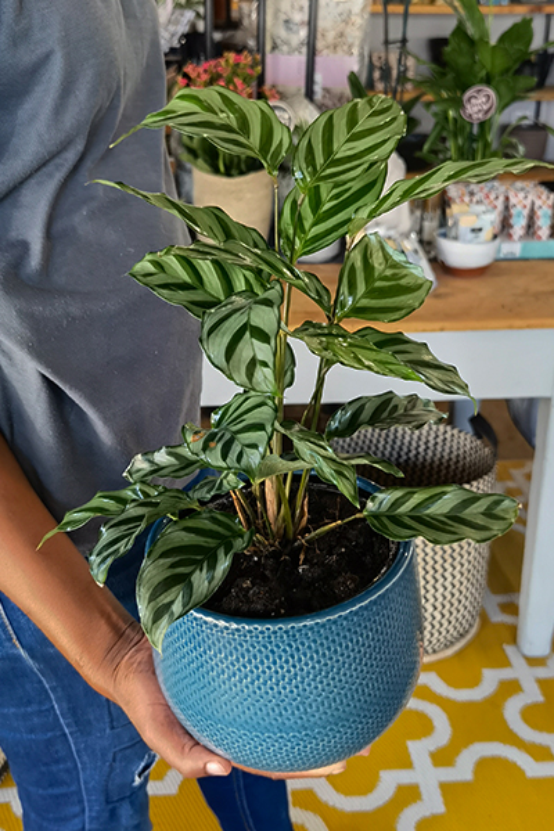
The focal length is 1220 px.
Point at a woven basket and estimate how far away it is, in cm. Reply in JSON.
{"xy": [439, 563], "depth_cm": 185.0}
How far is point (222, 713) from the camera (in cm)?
109.2
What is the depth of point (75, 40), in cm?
117.3
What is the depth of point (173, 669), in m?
1.107
